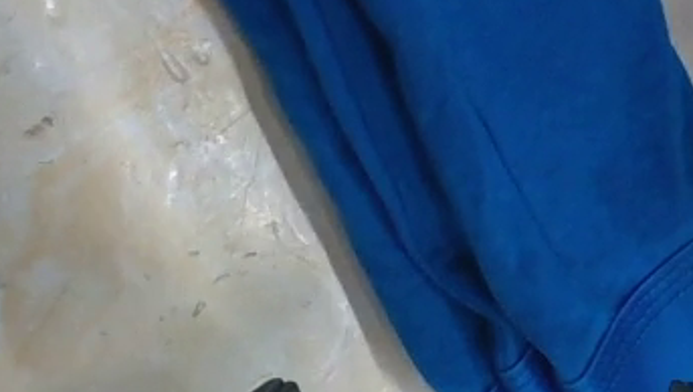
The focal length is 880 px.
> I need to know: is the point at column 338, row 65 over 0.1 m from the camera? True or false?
true
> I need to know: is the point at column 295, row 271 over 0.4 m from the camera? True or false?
false
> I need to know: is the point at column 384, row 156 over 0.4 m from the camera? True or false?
false
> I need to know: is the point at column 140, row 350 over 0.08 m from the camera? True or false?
true
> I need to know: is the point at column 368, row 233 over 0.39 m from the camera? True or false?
false
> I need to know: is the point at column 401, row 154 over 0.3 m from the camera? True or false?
false
